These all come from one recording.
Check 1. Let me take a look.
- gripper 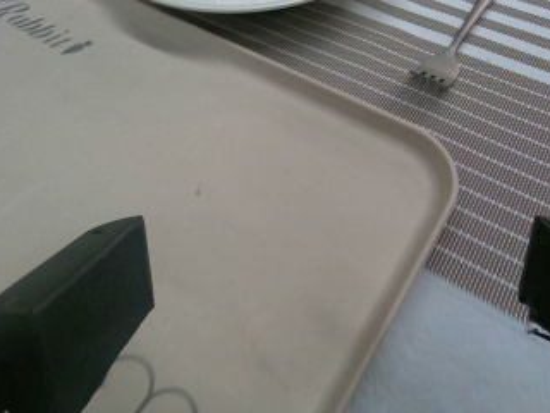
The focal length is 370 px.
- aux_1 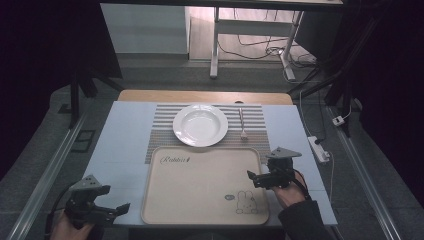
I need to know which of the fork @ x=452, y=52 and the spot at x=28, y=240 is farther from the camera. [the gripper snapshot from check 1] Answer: The fork @ x=452, y=52
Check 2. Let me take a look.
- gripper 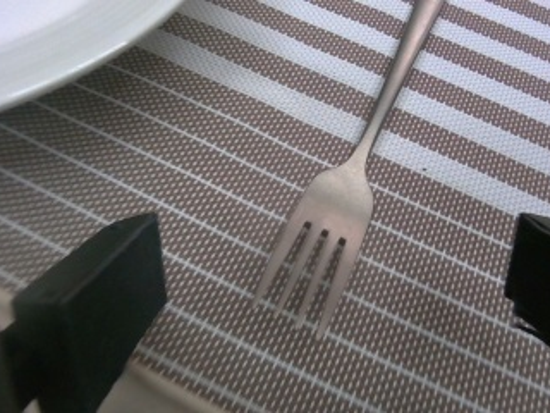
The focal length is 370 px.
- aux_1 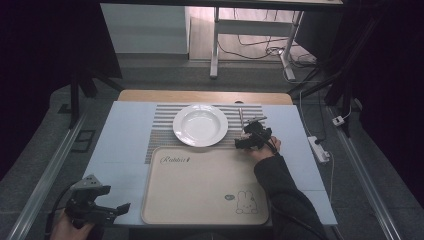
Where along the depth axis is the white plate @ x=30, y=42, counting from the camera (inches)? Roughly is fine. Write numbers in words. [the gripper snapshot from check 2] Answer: Five inches
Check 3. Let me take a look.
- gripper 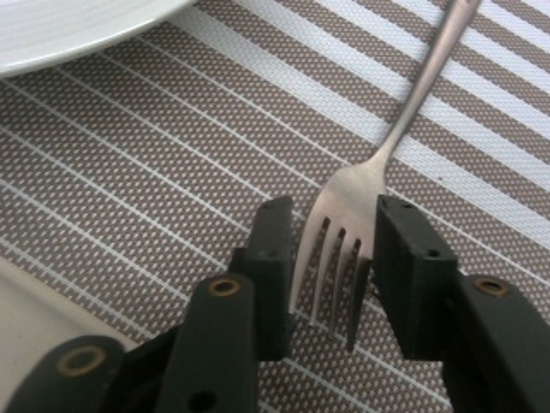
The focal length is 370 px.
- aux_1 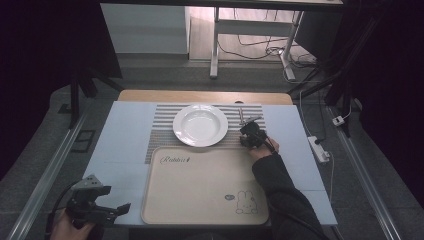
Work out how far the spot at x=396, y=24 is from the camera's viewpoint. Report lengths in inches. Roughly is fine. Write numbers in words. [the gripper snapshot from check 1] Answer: Ten inches
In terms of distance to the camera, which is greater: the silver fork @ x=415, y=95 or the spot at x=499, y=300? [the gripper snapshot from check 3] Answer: The silver fork @ x=415, y=95
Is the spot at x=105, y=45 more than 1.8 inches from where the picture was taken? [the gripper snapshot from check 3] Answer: Yep
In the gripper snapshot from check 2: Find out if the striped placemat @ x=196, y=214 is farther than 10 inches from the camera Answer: Nope
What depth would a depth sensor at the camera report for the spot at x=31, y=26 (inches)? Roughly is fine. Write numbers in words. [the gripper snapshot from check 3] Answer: Four inches
